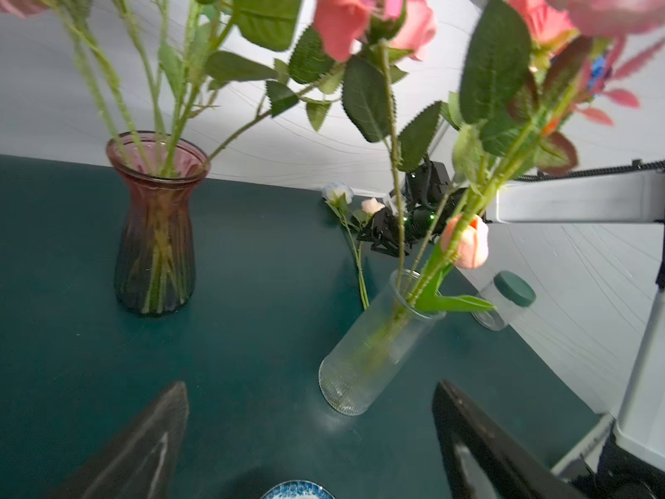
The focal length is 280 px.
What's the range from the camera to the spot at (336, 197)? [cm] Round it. Roughly 78 cm from the viewpoint.
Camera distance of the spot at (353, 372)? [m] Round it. The camera is 0.37 m from the spot at (353, 372).
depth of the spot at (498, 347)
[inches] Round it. 26 in or so.
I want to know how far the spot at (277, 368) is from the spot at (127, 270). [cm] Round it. 23 cm or so.
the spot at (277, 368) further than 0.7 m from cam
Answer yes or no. no
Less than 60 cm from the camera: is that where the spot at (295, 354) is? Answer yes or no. yes
